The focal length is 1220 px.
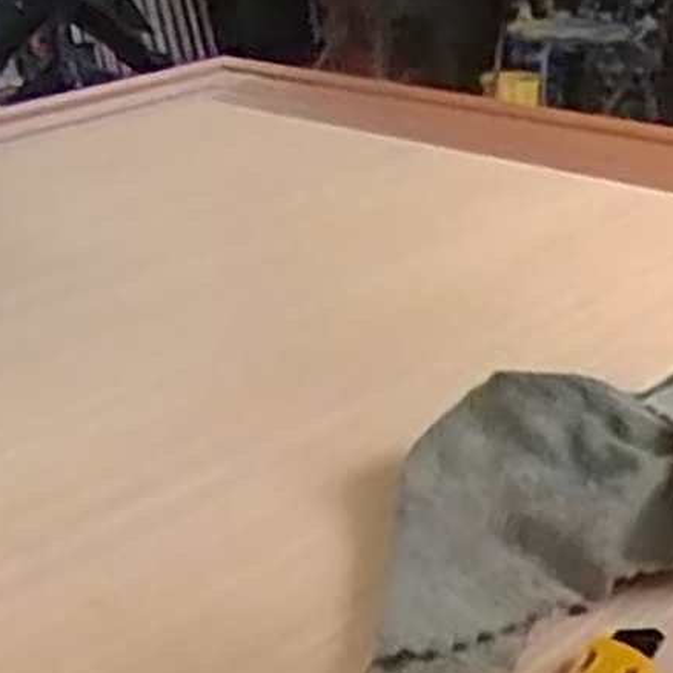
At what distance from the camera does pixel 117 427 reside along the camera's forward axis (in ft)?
2.50

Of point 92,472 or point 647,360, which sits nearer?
point 92,472

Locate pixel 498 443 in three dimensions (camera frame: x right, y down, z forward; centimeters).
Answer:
(8.4, 5.5, 63.6)

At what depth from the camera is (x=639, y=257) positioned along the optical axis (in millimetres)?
965

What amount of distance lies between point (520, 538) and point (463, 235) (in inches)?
18.40

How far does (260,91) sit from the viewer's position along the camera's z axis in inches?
65.21

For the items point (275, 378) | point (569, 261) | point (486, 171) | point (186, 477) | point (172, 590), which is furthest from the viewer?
point (486, 171)

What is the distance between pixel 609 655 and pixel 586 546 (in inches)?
2.74

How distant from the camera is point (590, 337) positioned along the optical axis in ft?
2.81

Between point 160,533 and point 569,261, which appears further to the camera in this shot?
point 569,261

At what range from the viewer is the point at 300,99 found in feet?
5.44

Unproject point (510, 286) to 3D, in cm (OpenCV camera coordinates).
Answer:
(13.2, -3.8, 92.1)

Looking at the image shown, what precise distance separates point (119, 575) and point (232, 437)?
0.16m

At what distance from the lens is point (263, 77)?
172.4 centimetres

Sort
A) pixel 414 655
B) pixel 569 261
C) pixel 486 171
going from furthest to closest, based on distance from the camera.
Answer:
pixel 486 171 > pixel 569 261 > pixel 414 655

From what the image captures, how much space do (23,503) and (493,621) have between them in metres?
0.28

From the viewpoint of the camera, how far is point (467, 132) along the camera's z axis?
1.73 metres

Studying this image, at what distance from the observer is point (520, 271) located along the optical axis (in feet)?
3.10

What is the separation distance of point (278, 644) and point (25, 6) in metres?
2.44

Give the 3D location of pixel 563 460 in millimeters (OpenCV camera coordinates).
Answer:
(115, 62, 626)

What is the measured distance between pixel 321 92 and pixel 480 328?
92.7cm

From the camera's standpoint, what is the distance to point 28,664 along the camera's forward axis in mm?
552

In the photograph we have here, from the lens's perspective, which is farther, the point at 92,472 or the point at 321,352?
the point at 321,352
